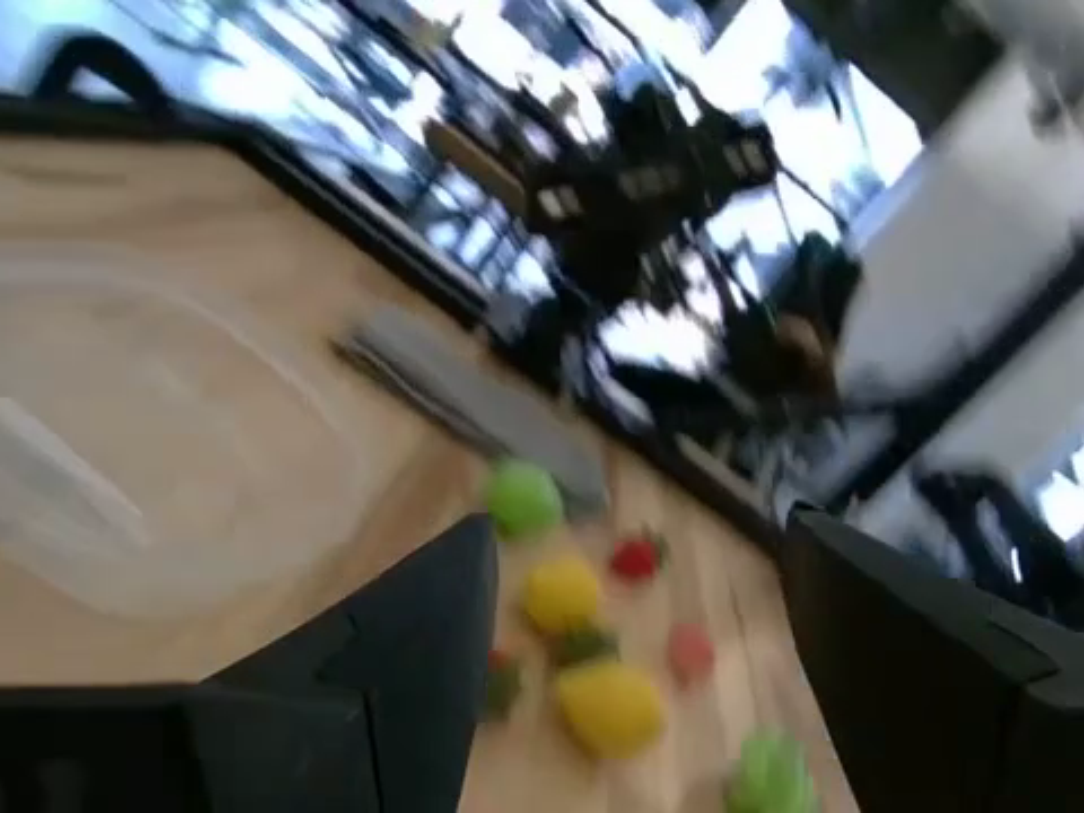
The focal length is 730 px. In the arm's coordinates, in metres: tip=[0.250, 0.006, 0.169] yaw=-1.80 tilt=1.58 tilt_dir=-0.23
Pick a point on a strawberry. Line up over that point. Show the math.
Strawberry: pixel (637, 561)
Going straight down, the gripper lands: below the picture
Gap right in the picture ≈ 0.169 m
Gap up in the picture ≈ 0.367 m
Picture right, in the arm's axes = (cos(yaw), sin(yaw)) = (cos(-1.80), sin(-1.80)) = (-0.227, -0.974)
Picture up, in the arm's axes = (-sin(yaw), cos(yaw)) = (0.974, -0.227)
Move = gap right · picture right + gap up · picture up = 0.169 · (-0.227, -0.974) + 0.367 · (0.974, -0.227) = (0.319, -0.248) m
Target = tip + move = (0.250, 0.006) + (0.319, -0.248) = (0.569, -0.242) m
Distance to move = √(0.319² + (-0.248)²) = 0.404 m
Lined up before moving (within 0.02 m)? 0.404 ≥ 0.02, so no
